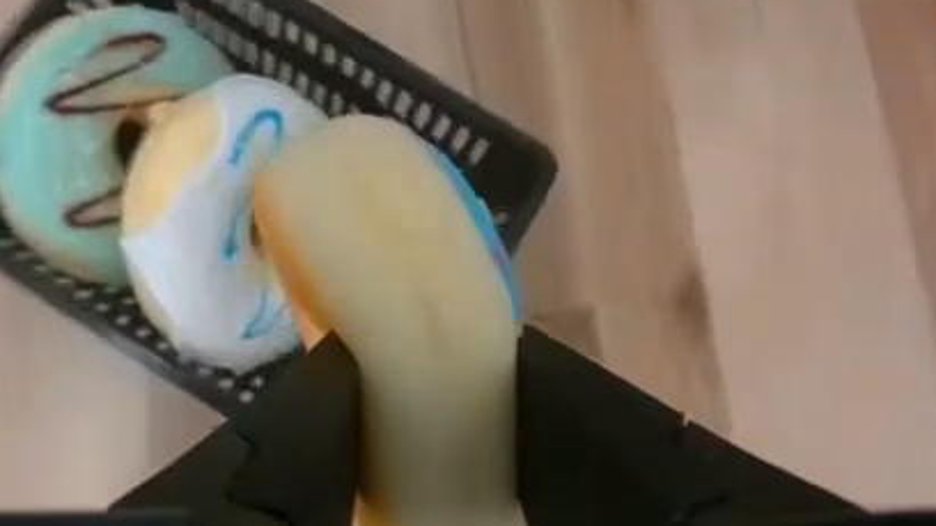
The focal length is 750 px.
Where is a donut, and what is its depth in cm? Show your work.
Pixel: (113, 60)
Edge pixels: (30, 244), (146, 10)
Size in pixels = √((146 − 30)² + (244 − 10)²) = 261 px
Real size ≈ 7.6 cm
Depth = focal length × real size ÷ size in pixels = 750 × 7.6 ÷ 261 = 21.8 cm
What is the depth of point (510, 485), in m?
0.096
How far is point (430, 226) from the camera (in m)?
0.097
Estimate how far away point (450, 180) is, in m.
0.103
